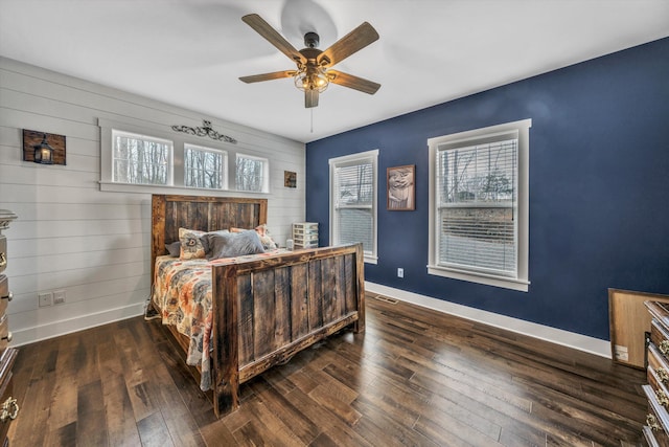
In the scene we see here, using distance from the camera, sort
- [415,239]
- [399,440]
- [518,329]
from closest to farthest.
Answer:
[399,440]
[518,329]
[415,239]

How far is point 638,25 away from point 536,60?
1.90 feet

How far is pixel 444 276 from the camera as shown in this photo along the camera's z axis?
314cm

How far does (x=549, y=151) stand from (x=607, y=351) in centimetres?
182

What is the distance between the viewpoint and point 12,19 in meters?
1.83

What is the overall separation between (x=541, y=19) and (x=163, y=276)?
12.5 ft

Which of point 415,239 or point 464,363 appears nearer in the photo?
point 464,363

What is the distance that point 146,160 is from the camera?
3109 mm

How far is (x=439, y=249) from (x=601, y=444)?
2045 millimetres

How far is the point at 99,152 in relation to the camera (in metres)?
2.74

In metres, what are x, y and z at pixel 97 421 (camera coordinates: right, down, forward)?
(-1.41, 1.18, 1.51)

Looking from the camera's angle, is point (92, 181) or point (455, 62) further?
point (92, 181)

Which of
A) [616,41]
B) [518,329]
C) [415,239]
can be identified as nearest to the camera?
[616,41]

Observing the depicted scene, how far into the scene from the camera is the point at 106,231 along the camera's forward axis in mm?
2789

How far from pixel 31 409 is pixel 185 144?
284 centimetres

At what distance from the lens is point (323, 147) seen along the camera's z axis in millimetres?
4617

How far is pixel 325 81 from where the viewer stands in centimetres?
205

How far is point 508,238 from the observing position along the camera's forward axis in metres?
2.72

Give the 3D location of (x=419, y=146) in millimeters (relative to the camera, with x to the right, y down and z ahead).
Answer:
(1119, -1016, 3336)

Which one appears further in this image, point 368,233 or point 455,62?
point 368,233

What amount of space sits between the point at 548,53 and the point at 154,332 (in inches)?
177

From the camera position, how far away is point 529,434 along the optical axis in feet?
4.69

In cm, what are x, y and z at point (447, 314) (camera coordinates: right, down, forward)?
(136, 109, 304)
